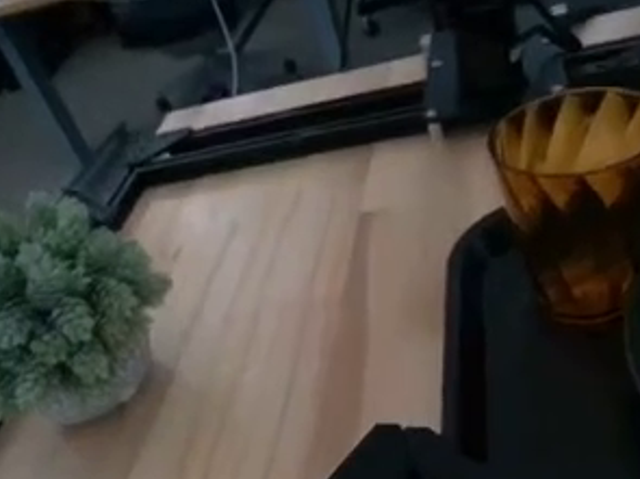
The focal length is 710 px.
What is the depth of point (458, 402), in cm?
37.2
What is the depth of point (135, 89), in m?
3.717
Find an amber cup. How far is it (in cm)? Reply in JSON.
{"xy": [576, 146], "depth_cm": 39.0}
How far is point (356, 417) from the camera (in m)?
0.416
